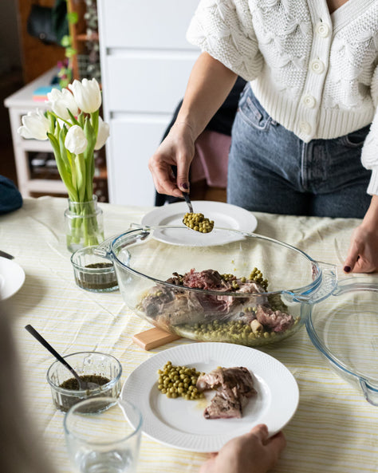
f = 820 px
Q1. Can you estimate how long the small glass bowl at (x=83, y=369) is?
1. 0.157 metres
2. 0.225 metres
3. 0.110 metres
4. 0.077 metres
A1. 3. 0.110 metres

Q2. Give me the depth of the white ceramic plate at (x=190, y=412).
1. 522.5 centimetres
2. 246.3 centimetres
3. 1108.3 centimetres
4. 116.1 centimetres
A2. 4. 116.1 centimetres

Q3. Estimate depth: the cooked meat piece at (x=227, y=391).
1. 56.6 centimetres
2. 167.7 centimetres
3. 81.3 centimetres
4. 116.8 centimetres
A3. 4. 116.8 centimetres

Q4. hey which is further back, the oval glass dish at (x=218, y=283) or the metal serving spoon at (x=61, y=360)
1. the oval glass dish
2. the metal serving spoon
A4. 1. the oval glass dish

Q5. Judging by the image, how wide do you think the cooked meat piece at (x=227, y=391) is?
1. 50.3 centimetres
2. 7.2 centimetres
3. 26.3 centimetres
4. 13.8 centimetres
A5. 2. 7.2 centimetres

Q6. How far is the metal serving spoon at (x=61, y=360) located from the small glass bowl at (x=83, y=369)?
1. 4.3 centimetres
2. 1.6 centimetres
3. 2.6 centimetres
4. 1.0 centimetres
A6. 1. 4.3 centimetres

